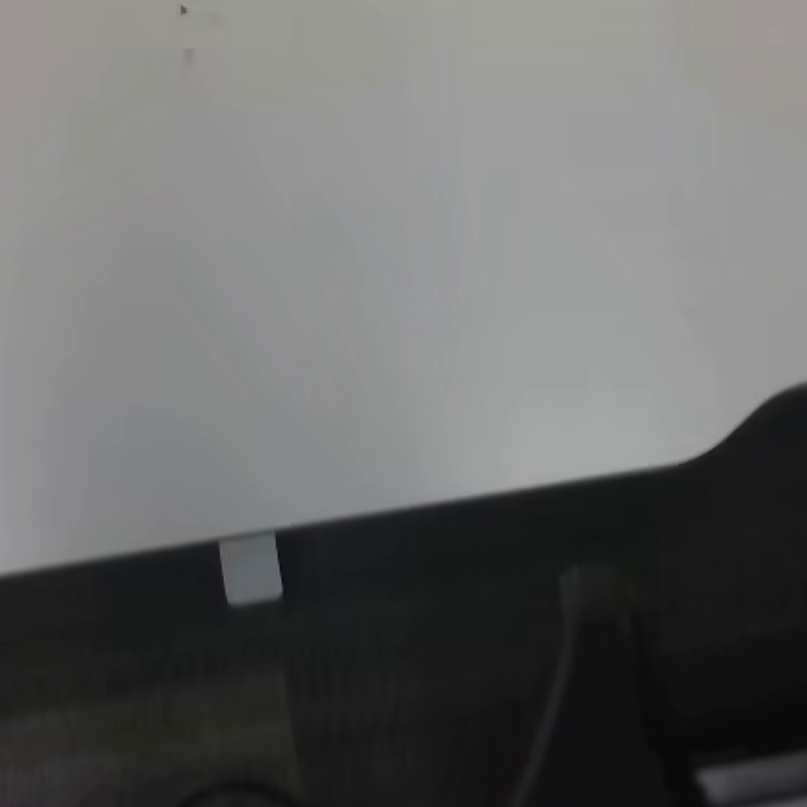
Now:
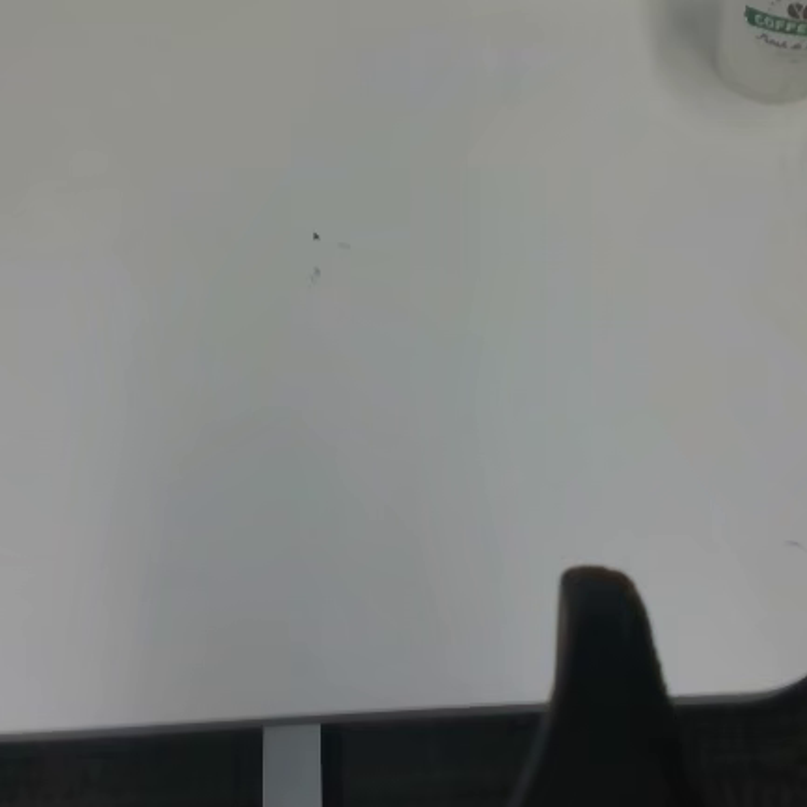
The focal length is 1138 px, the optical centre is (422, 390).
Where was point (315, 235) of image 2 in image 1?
[186, 8]
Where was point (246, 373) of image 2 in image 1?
[132, 178]
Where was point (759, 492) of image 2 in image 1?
[676, 262]
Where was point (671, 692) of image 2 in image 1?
[594, 470]
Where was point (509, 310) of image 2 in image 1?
[409, 81]
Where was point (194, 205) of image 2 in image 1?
out of view
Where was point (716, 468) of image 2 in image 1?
[632, 240]
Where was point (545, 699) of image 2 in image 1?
[473, 489]
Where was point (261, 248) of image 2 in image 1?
[128, 29]
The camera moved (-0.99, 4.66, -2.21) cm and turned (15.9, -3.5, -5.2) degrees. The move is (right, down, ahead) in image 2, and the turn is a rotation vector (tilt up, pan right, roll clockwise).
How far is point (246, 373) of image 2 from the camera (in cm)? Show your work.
Same point in image 1: (132, 178)
Lens distortion: small
Without the rotation = (132, 178) rotated by (-15.9, 3.5, 5.2) degrees = (215, 475)
Shift in y = 475 − 373 = 102 px
Pixels from centre = 475 − 390 = 85 px
Depth = (focal length × move down − pixels from centre × move ahead) / shift = (1138 × 4.66 − 85 × (-2.21)) / 102 = (5303.08 − (-187.85)) / 102 = 5490.93 / 102 = 53.8 cm
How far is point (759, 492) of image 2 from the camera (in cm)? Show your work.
Same point in image 1: (676, 262)
Lens distortion: small
Without the rotation = (676, 262) rotated by (-15.9, 3.5, 5.2) degrees = (750, 608)
Shift in y = 608 − 492 = 116 px
Pixels from centre = 608 − 390 = 218 px
Depth = (focal length × move down − pixels from centre × move ahead) / shift = (1138 × 4.66 − 218 × (-2.21)) / 116 = (5303.08 − (-481.78)) / 116 = 5784.86 / 116 = 49.9 cm
